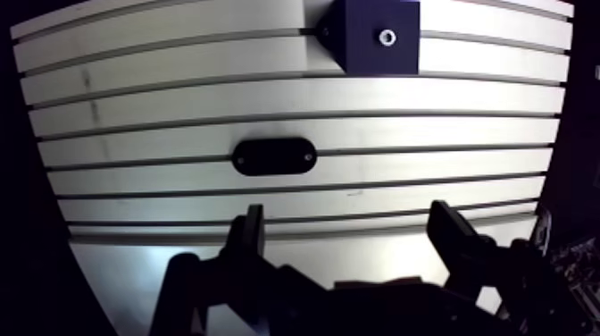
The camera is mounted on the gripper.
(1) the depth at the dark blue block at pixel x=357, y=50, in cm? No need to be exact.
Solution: 30 centimetres
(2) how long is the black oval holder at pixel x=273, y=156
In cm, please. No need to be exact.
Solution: 11 centimetres
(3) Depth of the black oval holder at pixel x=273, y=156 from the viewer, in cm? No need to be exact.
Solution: 42 centimetres
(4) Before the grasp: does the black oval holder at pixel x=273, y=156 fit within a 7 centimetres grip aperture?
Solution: yes
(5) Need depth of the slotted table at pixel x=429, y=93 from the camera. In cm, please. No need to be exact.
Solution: 39 centimetres
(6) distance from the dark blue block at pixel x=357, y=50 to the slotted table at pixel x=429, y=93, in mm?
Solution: 142 millimetres
